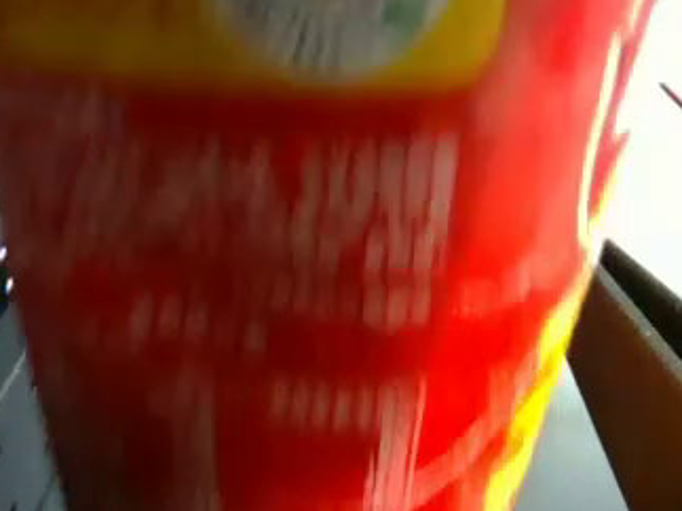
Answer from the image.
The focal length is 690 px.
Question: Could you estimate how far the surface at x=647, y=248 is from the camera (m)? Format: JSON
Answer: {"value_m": 0.347}

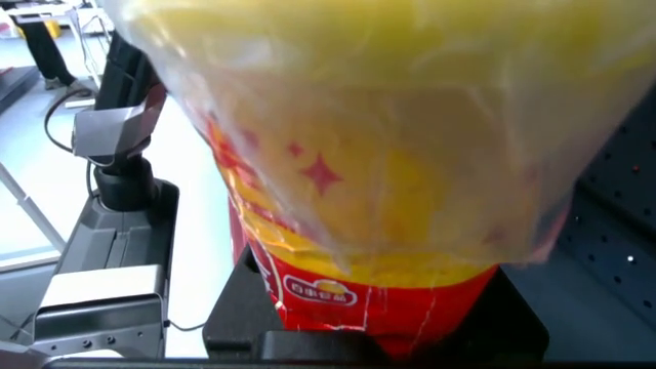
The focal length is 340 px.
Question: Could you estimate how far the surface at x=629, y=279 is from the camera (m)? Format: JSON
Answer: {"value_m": 0.274}

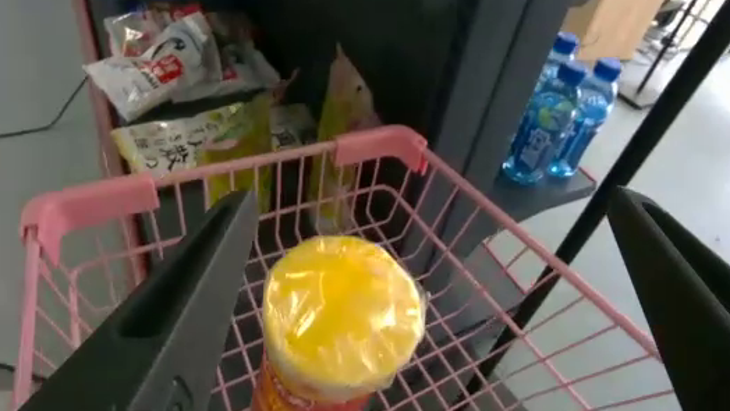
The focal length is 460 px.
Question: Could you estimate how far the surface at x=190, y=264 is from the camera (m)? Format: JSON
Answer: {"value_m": 0.100}

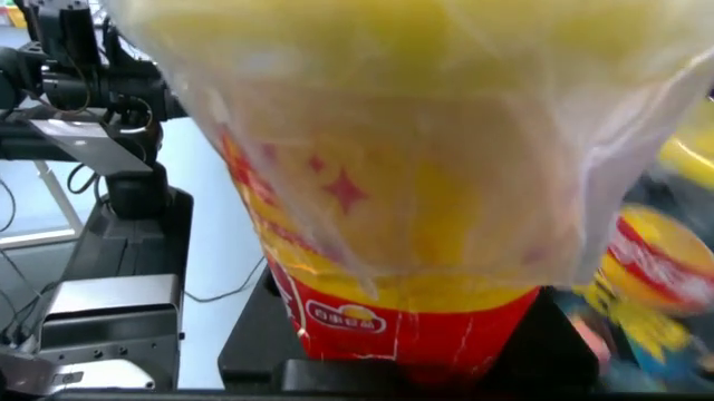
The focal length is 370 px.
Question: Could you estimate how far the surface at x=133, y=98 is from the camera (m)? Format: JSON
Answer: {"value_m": 0.461}

